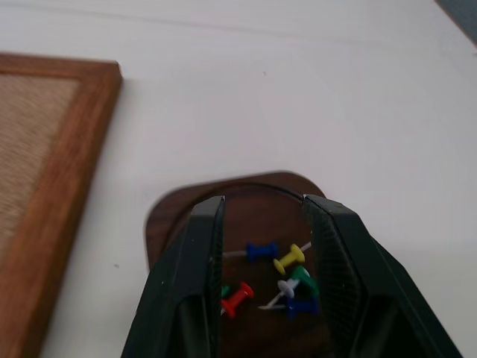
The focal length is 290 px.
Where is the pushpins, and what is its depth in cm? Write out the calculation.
Position in the image: (287, 260)
Edge pixels: (275, 267), (301, 251)
Span in pixels = √((301 − 275)² + (267 − 251)²) = 31 px
Actual span ≈ 1.4 cm
Depth = focal length × actual span / span in pixels = 290 × 1.4 / 31 = 13.1 cm
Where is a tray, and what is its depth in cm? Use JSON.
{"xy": [161, 224], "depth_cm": 12.6}
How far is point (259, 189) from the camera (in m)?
0.149
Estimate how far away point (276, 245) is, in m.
0.135
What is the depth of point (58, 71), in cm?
17.9
